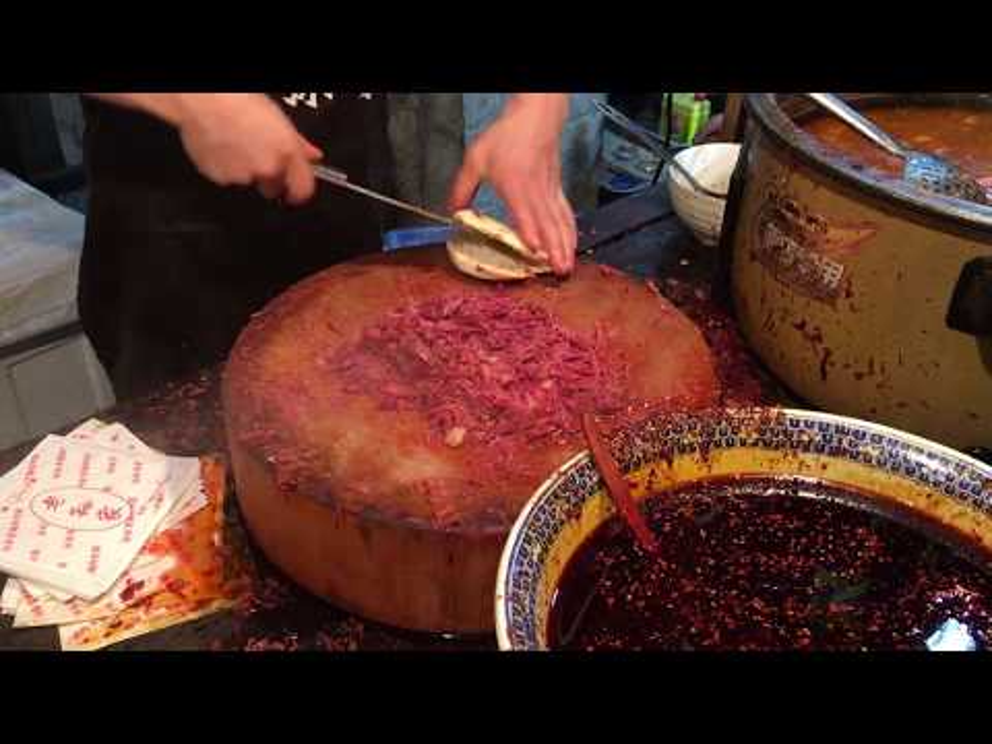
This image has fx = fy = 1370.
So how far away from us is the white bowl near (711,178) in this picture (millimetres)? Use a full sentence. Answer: From where the picture was taken, the white bowl near (711,178) is about 1603 millimetres away.
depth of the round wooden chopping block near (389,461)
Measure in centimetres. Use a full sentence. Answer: In camera coordinates, the round wooden chopping block near (389,461) has a depth of 114.1 centimetres.
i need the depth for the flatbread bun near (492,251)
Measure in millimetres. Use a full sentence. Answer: From where the picture was taken, the flatbread bun near (492,251) is about 1348 millimetres away.
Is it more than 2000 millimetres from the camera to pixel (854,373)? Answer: no
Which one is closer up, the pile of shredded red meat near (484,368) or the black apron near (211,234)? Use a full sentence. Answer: Comparing how far the pile of shredded red meat near (484,368) and the black apron near (211,234) are from the camera, the nearer is the pile of shredded red meat.
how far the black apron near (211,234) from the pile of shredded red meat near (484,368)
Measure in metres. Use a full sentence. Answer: The black apron near (211,234) and the pile of shredded red meat near (484,368) sit about 0.461 metres from each other.
